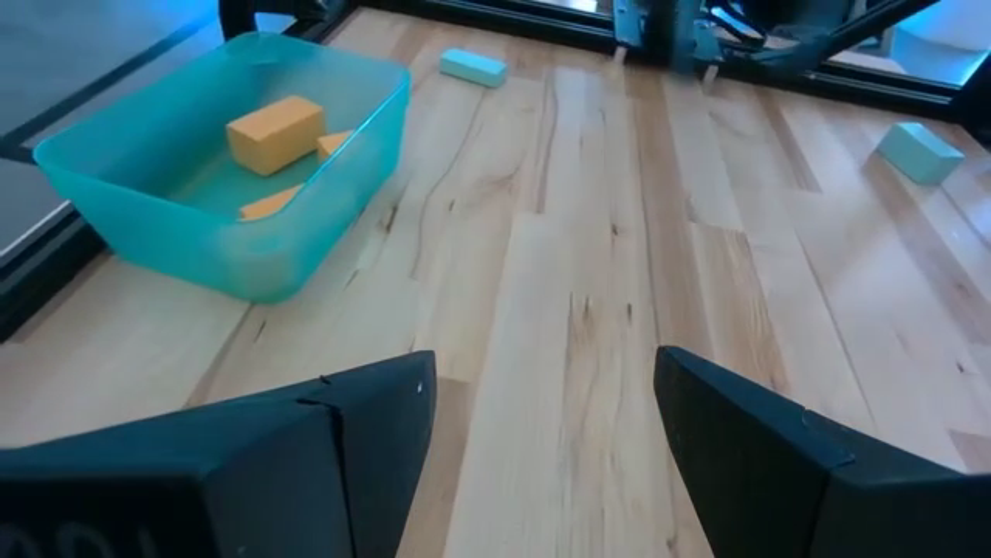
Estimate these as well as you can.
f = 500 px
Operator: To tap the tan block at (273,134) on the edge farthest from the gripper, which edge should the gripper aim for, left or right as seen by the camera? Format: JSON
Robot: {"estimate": "left"}
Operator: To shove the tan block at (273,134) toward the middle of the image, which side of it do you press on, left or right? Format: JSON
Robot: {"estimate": "left"}
